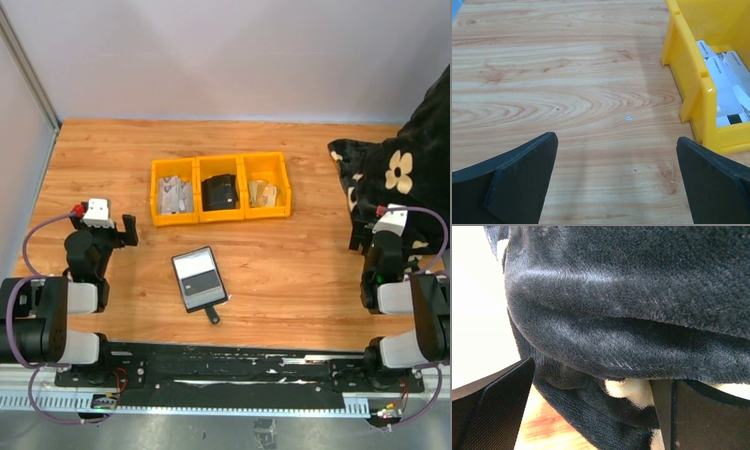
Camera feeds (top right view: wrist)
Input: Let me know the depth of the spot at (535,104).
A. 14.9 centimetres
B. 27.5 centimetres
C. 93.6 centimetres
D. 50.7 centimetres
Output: B
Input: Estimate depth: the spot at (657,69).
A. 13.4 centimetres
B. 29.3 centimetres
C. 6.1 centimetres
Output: B
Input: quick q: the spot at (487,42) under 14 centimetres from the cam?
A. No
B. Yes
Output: A
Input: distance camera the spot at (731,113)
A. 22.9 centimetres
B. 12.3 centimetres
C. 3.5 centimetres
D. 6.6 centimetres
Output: A
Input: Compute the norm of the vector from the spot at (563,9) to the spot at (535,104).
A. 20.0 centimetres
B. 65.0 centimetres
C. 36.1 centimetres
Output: A
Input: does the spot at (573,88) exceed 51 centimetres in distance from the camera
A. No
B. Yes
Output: A
